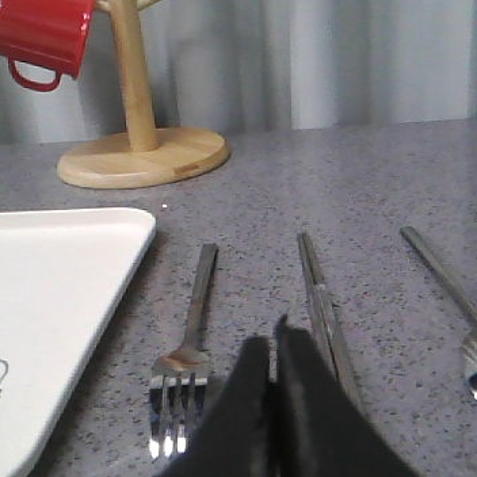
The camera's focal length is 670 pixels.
Question: How deep is the fork seen at (180, 371) relative to the fingertips, in the gripper's pointing direction?
Answer: 0.13 m ahead.

Question: Do we move right or left to line up with the fork seen at (180, 371)?
Answer: Hmm, left.

Question: Robot, is the slim silver utensil seen at (331, 343) under 0.4 m from your finger tips? (Y/N)
Answer: Y

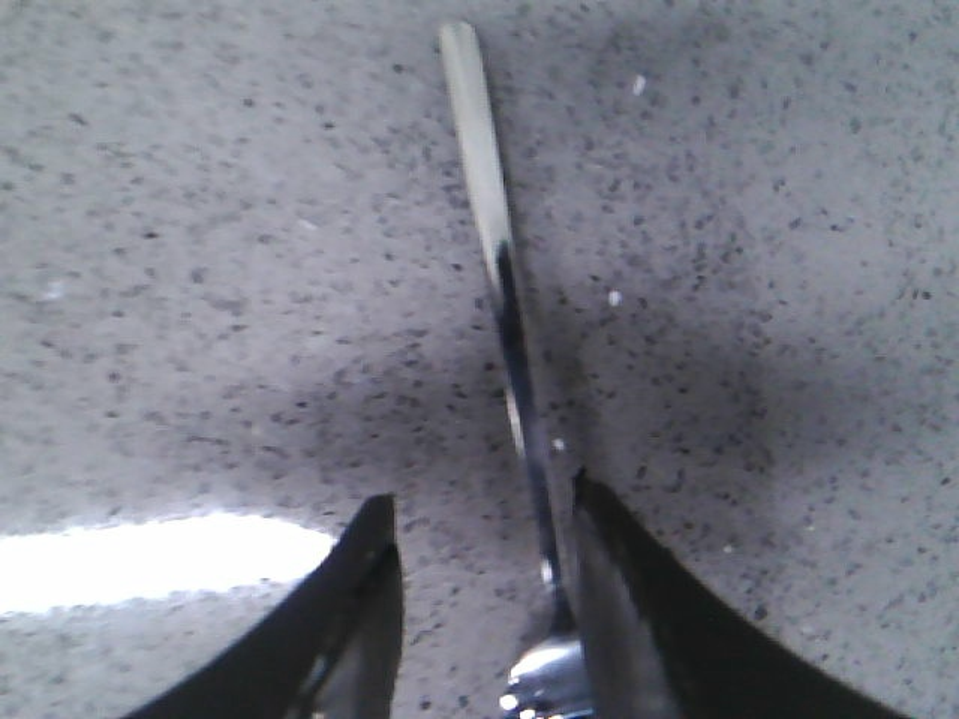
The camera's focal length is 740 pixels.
Question: How deep is the spoon relative to the fingertips, in the gripper's pointing direction?
Answer: 0.04 m ahead.

Question: Do we move right or left to line up with the spoon?
Answer: Hmm, right.

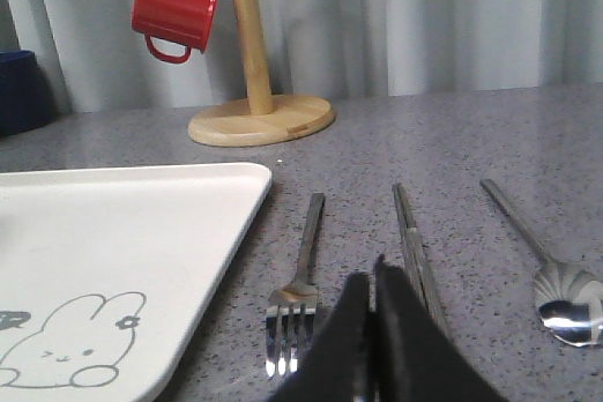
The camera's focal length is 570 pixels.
Question: How deep is the fork seen at (293, 302) relative to the fingertips, in the gripper's pointing direction?
Answer: 0.13 m ahead.

Question: Do we move right or left to line up with the spoon?
Answer: Hmm, right.

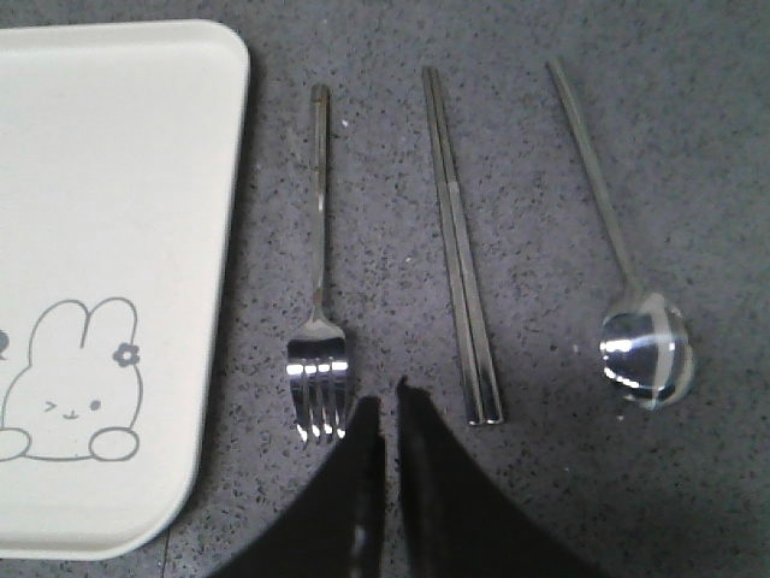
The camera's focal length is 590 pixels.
Question: How deep is the slim silver utensil seen at (479, 382) relative to the fingertips, in the gripper's pointing direction?
Answer: 0.12 m ahead.

Question: Do we move right or left to line up with the spoon?
Answer: Hmm, right.

